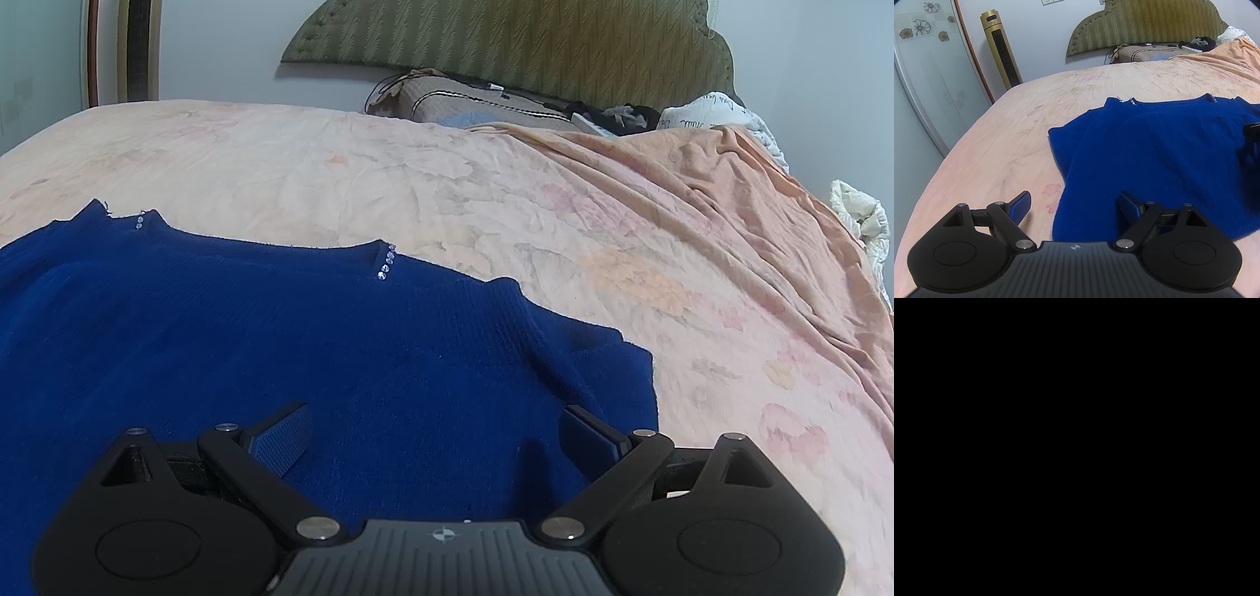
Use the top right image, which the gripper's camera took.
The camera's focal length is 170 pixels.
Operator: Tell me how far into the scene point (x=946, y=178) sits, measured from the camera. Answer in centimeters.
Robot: 27.3 centimeters
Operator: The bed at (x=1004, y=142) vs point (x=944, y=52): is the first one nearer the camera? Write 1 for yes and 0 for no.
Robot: 1
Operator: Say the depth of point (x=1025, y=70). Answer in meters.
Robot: 1.248 meters
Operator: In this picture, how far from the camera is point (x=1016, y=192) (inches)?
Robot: 8.3 inches
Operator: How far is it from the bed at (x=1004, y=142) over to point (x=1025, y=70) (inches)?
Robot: 45.8 inches
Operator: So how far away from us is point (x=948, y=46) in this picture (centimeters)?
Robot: 74.5 centimeters
